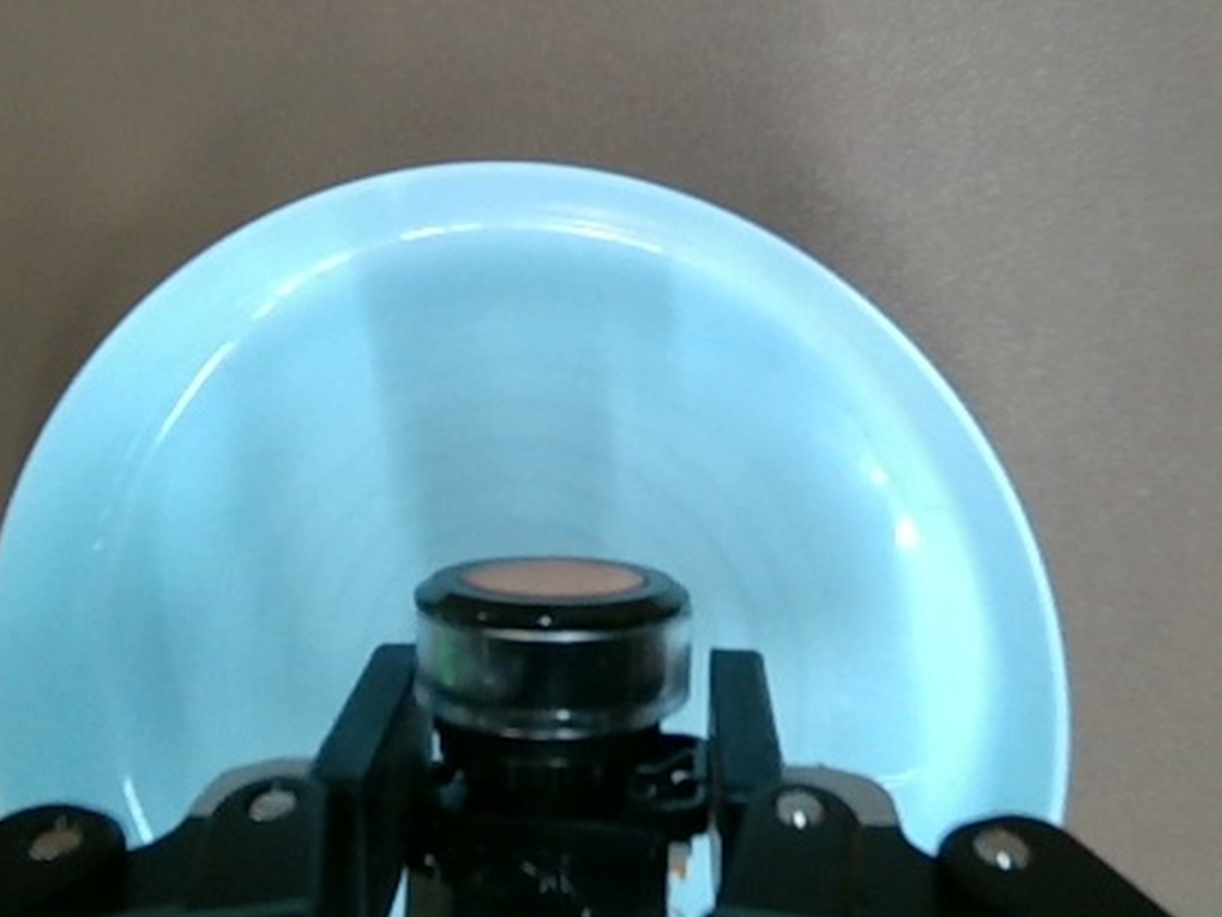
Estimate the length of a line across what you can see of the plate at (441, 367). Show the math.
Physical span: about 17.0 cm
Opposite edges: (11, 500), (1020, 508)
Span in the image = sqrt((1020 - 11)^2 + (508 - 500)^2) = 1009 px
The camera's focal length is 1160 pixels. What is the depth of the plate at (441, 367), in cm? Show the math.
Distance = focal length * physical span / span in the image = 1160 * 17.0 / 1009 = 19.5 cm
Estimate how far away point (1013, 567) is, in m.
0.188
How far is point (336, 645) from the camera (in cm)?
21.1
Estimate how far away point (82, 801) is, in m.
0.209
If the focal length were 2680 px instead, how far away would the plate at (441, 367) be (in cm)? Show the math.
Distance = focal length * physical span / span in the image = 2680 * 17.0 / 1009 = 45.2 cm
